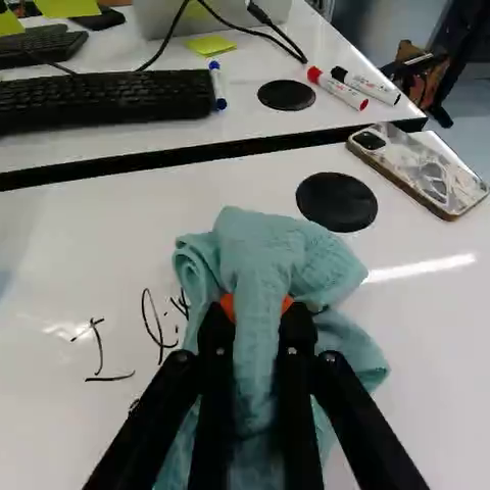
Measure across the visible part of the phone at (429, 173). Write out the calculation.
True size ≈ 15.8 cm
Opposite edges: (366, 127), (473, 205)
Size in pixels = √((473 - 366)² + (205 - 127)²) = 132 px
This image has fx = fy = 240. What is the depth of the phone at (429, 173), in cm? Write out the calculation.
Distance = focal length · true size / size in pixels = 240 · 15.8 / 132 = 28.7 cm
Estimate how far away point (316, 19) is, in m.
0.556
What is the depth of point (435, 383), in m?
0.180
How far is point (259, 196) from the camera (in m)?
0.274
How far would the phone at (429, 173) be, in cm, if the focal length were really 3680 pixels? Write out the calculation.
Distance = focal length · true size / size in pixels = 3680 · 15.8 / 132 = 440.5 cm
